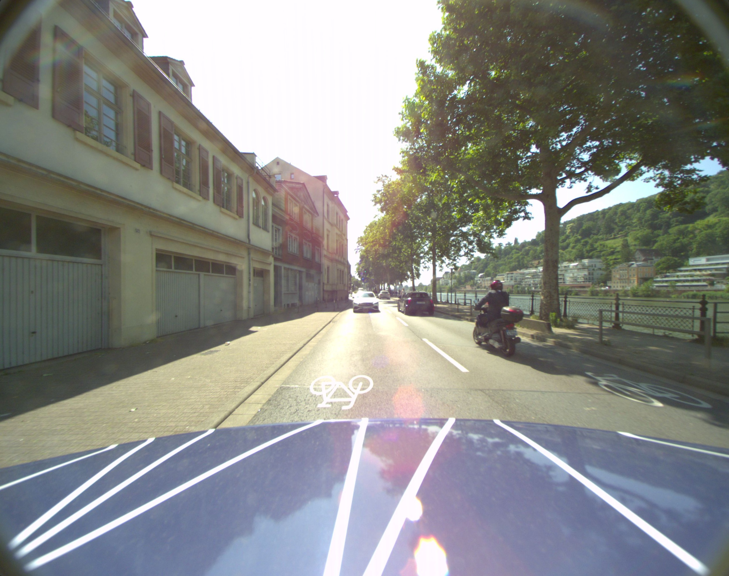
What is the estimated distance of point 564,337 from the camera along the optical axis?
27.5ft

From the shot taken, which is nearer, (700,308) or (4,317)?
(4,317)

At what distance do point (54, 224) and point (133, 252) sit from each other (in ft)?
5.11

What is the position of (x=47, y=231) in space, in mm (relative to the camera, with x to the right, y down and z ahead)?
(-6767, -1265, 5436)

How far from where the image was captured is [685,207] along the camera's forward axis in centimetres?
936

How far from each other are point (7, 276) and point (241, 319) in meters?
8.02

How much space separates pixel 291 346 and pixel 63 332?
16.3 feet

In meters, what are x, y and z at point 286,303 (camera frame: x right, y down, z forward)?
(-6.36, 1.04, 20.56)

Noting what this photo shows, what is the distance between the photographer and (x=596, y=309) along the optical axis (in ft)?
33.4

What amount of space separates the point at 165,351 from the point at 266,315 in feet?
29.6

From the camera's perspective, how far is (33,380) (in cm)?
475

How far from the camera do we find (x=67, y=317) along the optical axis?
5816mm

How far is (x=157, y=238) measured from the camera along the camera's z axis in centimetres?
769

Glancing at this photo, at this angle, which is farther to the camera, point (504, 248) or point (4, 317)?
point (504, 248)

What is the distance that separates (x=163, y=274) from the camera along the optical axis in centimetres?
833

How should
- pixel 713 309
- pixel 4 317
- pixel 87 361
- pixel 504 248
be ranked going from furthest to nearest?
1. pixel 504 248
2. pixel 713 309
3. pixel 87 361
4. pixel 4 317

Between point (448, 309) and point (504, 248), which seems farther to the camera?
point (504, 248)

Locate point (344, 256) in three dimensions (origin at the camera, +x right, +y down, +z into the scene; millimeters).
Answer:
(-3369, -5334, 40107)

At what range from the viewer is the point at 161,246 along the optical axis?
7885 millimetres

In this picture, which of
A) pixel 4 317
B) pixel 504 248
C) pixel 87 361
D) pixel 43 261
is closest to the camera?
pixel 4 317

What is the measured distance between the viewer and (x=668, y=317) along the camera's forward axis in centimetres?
760

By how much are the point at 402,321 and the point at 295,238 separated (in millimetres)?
13751

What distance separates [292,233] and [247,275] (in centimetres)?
927
